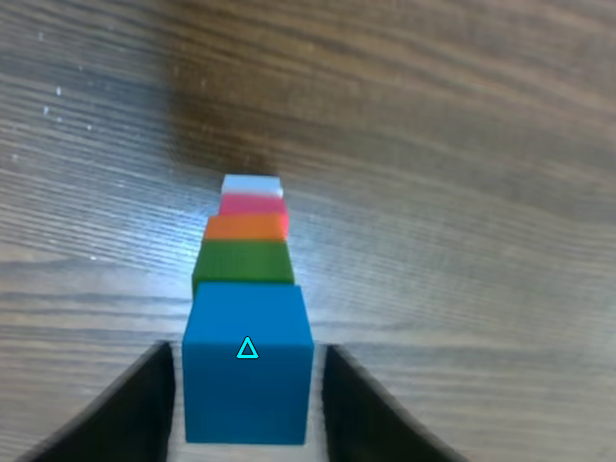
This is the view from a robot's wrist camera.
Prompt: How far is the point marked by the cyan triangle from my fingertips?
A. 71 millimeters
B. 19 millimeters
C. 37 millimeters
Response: B.

